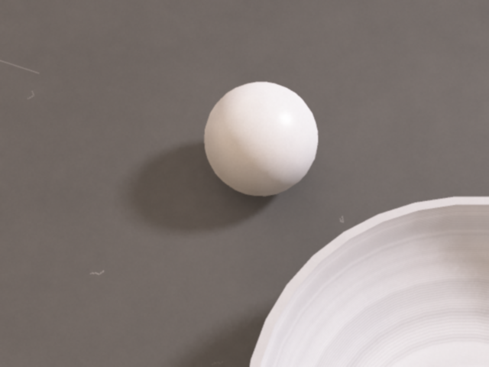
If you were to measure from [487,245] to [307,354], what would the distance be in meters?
0.072

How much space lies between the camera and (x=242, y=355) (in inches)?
10.94

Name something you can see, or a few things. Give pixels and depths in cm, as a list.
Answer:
- ball [260,138]: 28.4 cm

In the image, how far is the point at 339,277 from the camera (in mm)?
263

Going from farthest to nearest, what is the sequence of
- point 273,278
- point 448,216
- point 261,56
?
1. point 261,56
2. point 273,278
3. point 448,216

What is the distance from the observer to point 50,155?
326mm

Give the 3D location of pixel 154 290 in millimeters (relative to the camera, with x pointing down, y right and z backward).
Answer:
(38, -32, -292)

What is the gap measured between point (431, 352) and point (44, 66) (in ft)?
0.656

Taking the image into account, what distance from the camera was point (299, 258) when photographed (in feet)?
0.985

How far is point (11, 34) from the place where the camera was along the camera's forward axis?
1.198 ft

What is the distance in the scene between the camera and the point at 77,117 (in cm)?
33.8

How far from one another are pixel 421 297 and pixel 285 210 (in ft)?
0.208

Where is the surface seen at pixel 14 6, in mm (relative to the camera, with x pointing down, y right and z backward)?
(-81, -105, -375)

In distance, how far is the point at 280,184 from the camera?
11.60 inches

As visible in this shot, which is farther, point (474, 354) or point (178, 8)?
point (178, 8)

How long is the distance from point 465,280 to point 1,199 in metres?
0.174

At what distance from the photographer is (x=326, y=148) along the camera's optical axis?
33.0cm

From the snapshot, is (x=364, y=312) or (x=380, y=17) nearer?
(x=364, y=312)
